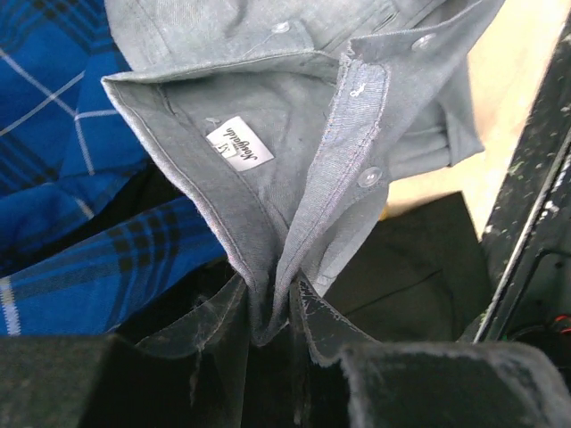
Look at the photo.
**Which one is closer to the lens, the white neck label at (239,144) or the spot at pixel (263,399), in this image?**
From the camera's viewpoint, the closer of the white neck label at (239,144) and the spot at pixel (263,399) is the white neck label at (239,144).

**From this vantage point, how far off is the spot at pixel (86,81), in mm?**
From the viewpoint of this photo, the spot at pixel (86,81) is 277 mm away.

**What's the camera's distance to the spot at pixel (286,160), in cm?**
The depth of the spot at pixel (286,160) is 18.3 cm.

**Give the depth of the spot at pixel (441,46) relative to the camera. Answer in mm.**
The estimated depth of the spot at pixel (441,46) from the camera is 174 mm.

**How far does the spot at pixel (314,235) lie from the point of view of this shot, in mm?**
From the lens, the spot at pixel (314,235) is about 128 mm away.

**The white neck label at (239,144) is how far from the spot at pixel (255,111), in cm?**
The distance separating the spot at pixel (255,111) and the white neck label at (239,144) is roughly 2.7 cm.

